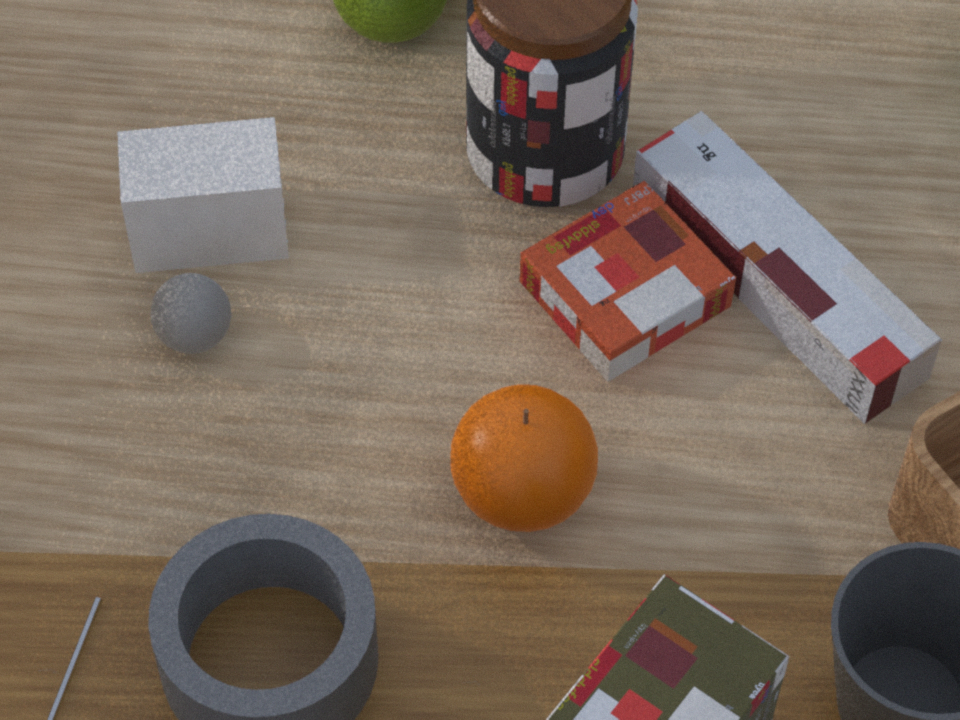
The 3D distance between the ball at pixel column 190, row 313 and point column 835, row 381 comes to 32.4 cm.
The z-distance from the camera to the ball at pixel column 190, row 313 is 113.5 cm.
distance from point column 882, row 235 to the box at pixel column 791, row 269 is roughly 8.3 cm
